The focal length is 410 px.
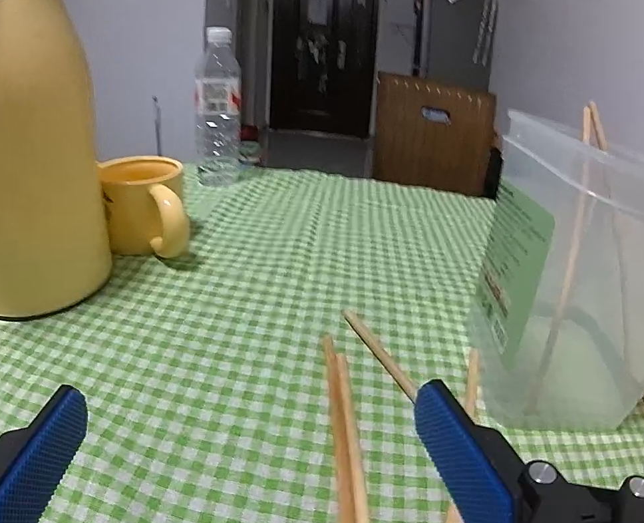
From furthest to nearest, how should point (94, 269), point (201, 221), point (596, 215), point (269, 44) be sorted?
point (269, 44) > point (201, 221) > point (94, 269) > point (596, 215)

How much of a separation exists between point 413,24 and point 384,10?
365 mm

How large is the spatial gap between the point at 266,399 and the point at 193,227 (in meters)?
0.26

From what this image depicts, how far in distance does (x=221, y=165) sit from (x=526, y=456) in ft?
1.68

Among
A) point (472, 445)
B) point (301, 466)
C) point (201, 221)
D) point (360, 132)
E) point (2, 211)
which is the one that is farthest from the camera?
point (360, 132)

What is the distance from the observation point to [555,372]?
214mm

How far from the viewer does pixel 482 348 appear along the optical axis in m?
0.29

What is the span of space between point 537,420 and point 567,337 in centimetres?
7.0

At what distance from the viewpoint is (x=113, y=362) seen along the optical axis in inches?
9.67

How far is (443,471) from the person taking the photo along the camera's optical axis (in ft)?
0.31

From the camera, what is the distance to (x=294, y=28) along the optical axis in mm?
4165

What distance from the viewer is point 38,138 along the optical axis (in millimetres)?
223

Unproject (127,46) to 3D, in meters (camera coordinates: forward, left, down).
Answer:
(2.268, 1.249, -1.482)

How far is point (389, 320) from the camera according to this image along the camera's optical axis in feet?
1.09

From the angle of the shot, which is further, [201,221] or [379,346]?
[201,221]

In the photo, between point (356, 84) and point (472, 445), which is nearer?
point (472, 445)

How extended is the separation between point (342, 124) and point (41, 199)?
4744 mm

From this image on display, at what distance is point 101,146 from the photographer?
261.2 centimetres

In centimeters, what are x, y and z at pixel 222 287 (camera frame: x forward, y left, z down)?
(34.6, 8.6, 2.2)

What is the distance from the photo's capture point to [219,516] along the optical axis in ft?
0.55

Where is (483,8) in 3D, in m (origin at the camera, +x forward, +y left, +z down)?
(2.468, -1.299, -1.860)

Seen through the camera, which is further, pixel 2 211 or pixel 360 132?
pixel 360 132

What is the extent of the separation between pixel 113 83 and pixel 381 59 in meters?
3.06
